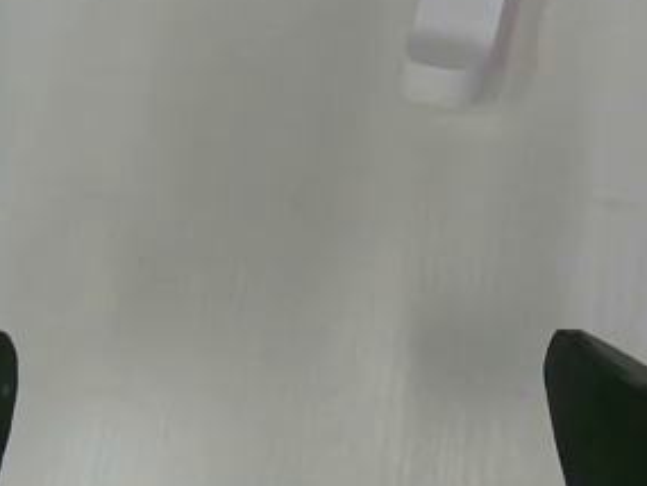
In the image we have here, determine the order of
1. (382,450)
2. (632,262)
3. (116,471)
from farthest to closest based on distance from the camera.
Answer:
1. (116,471)
2. (382,450)
3. (632,262)

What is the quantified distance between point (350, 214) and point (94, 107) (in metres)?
0.118

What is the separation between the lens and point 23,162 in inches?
14.51

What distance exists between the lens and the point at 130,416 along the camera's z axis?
0.347 meters

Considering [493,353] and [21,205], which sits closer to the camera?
[493,353]

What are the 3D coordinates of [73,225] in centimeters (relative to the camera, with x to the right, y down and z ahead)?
(-10.2, -0.7, 36.0)

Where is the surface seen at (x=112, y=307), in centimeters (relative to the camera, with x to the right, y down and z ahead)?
(-8.4, 2.6, 35.2)

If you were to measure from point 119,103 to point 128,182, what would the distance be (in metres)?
0.033

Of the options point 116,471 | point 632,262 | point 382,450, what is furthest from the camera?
point 116,471

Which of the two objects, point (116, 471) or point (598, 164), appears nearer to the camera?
point (598, 164)

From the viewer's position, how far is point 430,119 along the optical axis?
1.044 feet

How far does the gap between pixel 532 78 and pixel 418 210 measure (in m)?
0.060

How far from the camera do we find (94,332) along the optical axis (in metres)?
0.354

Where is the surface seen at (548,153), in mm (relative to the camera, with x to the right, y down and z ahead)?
(77, -31, 305)

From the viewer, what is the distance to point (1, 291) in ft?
1.209

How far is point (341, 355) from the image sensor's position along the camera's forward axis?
1.059 ft

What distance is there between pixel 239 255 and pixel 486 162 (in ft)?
0.321

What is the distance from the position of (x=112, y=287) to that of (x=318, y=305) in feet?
0.284

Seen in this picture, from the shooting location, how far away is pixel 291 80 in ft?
1.097

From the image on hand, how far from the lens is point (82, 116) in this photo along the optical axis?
0.361m

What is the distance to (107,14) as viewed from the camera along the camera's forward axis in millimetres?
360

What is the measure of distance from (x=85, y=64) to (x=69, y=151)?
36 mm

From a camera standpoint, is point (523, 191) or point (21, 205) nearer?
point (523, 191)
